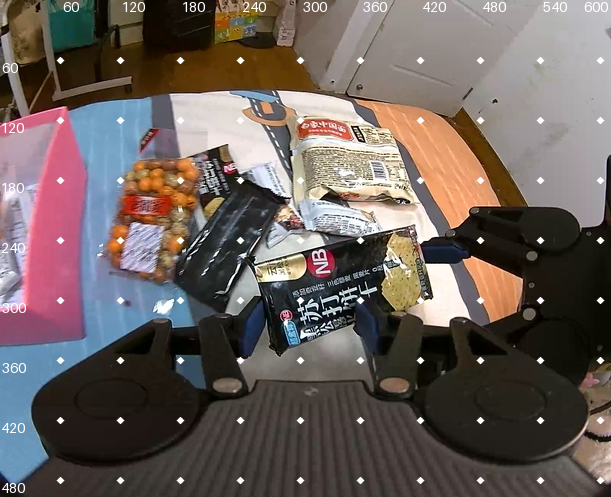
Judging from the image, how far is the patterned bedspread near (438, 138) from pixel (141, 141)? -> Approximately 0.525 m
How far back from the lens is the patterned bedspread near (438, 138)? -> Approximately 0.515 m
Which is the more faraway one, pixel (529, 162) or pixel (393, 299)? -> Pixel (529, 162)
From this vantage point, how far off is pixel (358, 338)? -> Approximately 0.275 m
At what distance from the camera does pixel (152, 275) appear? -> Approximately 0.239 m
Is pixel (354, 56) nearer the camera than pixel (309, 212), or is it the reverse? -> Pixel (309, 212)
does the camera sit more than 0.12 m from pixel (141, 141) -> Yes
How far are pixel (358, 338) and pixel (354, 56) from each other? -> Approximately 1.278 m
